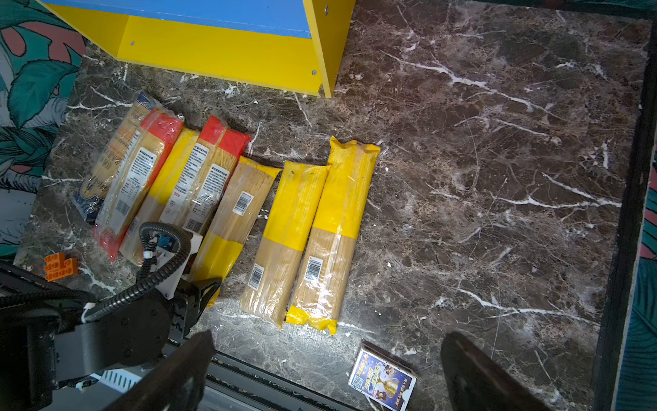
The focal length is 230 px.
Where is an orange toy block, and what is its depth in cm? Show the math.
Location: (60, 265)
Opposite edges: (56, 253), (63, 277)
Apparent size = √((63 - 56)² + (277 - 253)²) = 25 px
Real size ≈ 5.0 cm
Distance = focal length · real size / apparent size = 230 · 5.0 / 25 = 46.0 cm
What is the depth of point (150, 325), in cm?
24.2
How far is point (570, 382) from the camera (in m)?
0.347
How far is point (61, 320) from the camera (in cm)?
21.8
